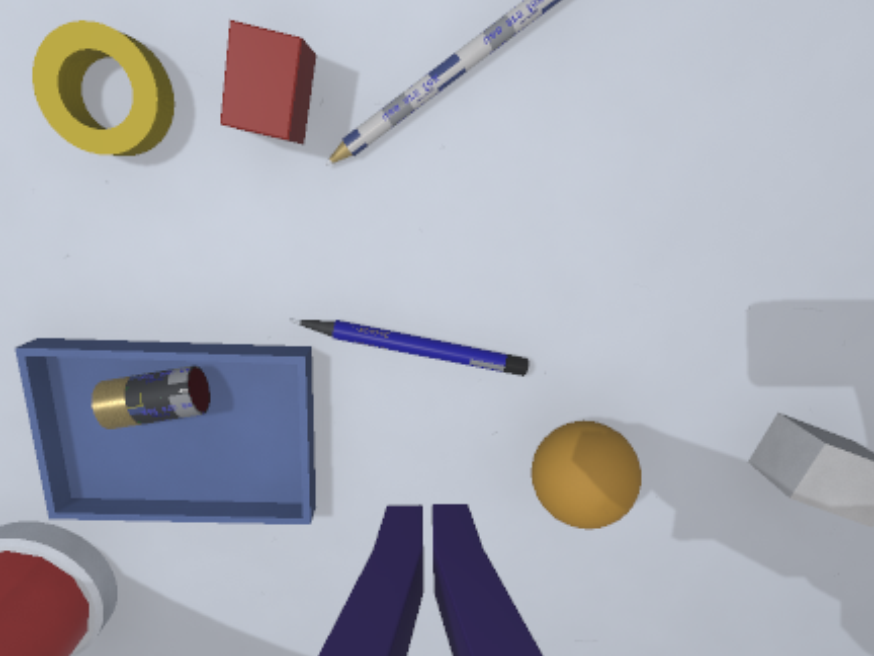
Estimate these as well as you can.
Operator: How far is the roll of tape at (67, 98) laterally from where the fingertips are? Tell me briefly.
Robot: 6.3 inches to the left, roughly.
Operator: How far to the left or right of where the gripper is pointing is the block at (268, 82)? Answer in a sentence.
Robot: I'd say 2.5 inches to the left.
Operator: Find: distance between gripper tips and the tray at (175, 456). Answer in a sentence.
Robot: The fingertips are 9.2 inches from the tray.
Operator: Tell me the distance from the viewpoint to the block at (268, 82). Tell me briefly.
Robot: 9.3 inches from the camera.
